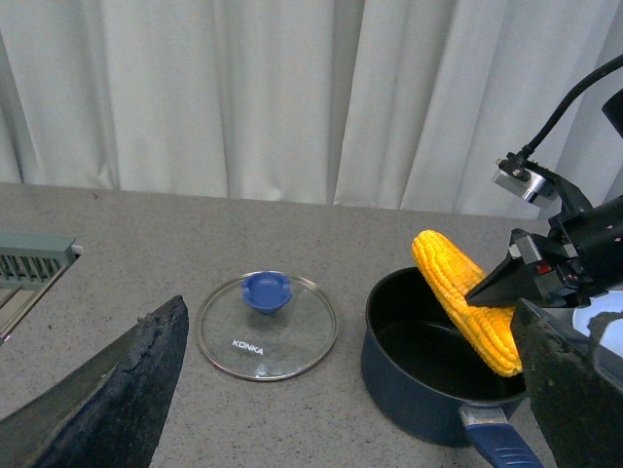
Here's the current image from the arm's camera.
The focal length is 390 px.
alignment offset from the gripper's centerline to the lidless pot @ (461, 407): right by 4.4 inches; down by 8.0 inches
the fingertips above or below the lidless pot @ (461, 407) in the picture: above
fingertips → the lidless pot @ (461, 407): 10.3 inches
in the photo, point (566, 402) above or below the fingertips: below
